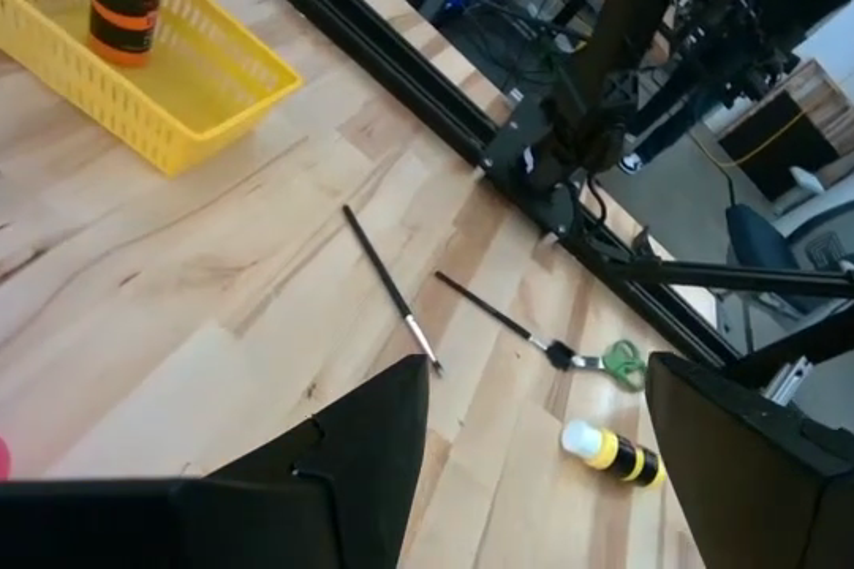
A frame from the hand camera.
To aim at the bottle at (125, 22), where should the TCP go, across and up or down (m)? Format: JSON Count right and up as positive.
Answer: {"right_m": -0.248, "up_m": 0.105}
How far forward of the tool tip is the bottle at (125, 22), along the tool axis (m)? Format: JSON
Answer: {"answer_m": 0.262}
